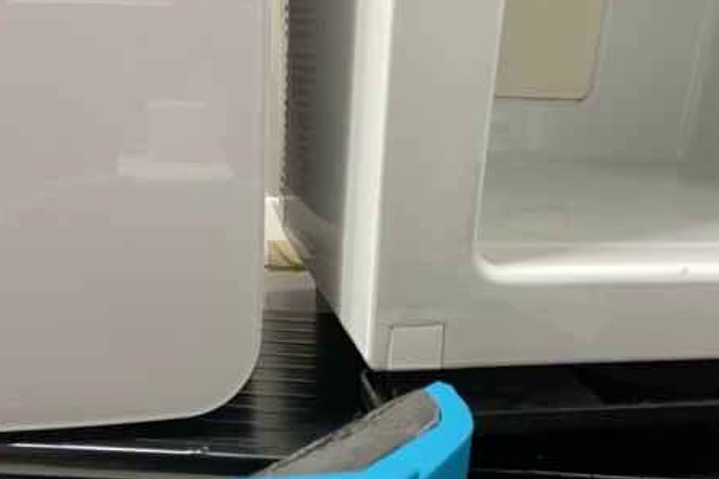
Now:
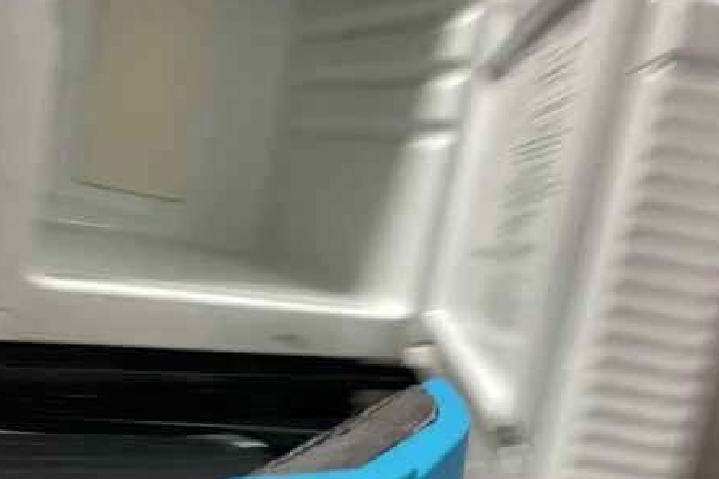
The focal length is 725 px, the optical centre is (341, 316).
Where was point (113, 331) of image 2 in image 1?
[593, 342]
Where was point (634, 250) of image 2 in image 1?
out of view
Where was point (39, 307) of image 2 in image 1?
[482, 313]
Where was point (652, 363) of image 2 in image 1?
out of view
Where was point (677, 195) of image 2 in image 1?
out of view
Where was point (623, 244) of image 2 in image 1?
out of view
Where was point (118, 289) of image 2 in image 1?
[602, 273]
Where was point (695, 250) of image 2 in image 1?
out of view
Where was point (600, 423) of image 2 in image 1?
out of view
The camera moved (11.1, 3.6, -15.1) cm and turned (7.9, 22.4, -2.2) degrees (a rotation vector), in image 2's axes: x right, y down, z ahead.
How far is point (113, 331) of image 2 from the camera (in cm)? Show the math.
Match in image 1: (593, 342)
Lens distortion: small
With the camera's turn undone = (593, 342) rotated by (-7.9, -22.4, 2.2) degrees = (298, 444)
Parallax in x = 298 - 113 = 185 px
Pixels from centre = 298 - 341 = -43 px
Depth = (focal length * move right - pixels from centre * move ahead) / parallax = (725 * 11.1 - (-43) * (-15.1)) / 185 = (8047.5 - 649.3) / 185 = 7398.2 / 185 = 40.0 cm
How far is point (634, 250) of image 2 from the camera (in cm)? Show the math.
Match in image 1: out of view, so can't triangulate
Estimated depth ≈ 20.0 cm
